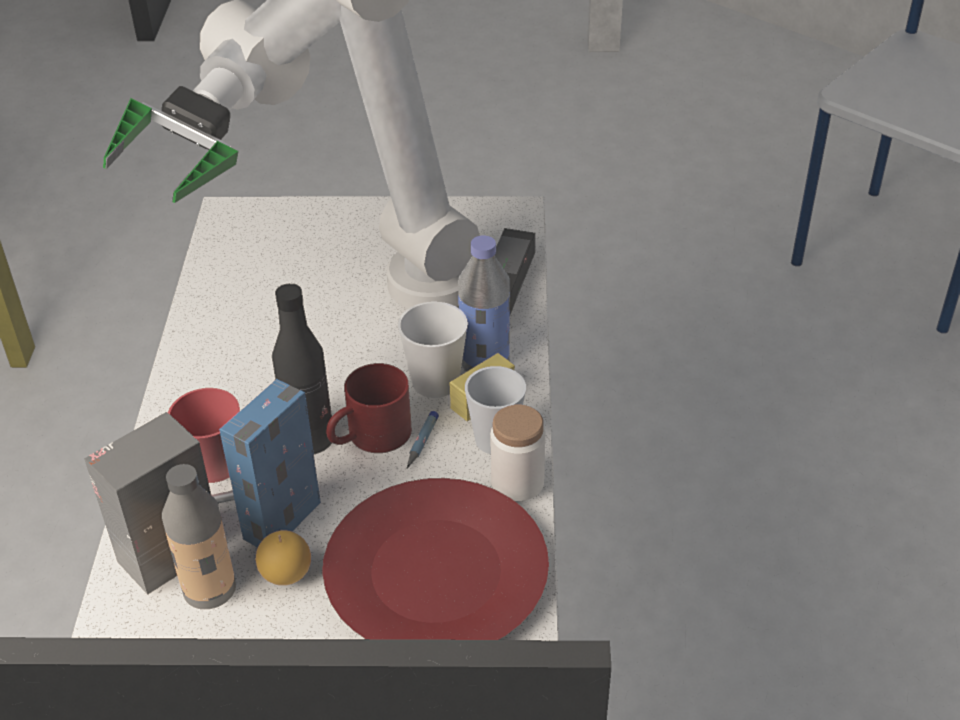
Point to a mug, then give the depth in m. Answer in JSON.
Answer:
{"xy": [379, 420], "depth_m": 1.531}

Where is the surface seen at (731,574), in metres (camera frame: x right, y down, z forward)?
(0.474, 0.404, 2.440)

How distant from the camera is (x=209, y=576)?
1366 millimetres

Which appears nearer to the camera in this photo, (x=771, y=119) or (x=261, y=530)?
(x=261, y=530)

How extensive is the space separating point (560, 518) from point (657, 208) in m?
1.074

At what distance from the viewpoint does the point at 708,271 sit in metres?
3.116

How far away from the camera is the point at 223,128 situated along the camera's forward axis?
1.475 metres

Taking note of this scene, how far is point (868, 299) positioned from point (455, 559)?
1879 millimetres

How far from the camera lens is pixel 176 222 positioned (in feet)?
10.805

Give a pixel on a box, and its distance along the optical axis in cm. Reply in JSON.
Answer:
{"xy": [271, 462], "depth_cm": 138.6}

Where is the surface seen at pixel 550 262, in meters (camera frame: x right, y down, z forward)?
(0.171, -0.237, 3.150)

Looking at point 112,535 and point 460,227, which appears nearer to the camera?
point 112,535

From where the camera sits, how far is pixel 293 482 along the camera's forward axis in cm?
144.0

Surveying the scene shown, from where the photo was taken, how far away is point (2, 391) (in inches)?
111.80

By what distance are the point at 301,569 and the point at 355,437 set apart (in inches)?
8.46

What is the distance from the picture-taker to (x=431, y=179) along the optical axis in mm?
1639

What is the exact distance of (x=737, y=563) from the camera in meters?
2.459

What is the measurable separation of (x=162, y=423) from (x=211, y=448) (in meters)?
0.123

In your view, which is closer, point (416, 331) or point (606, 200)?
point (416, 331)
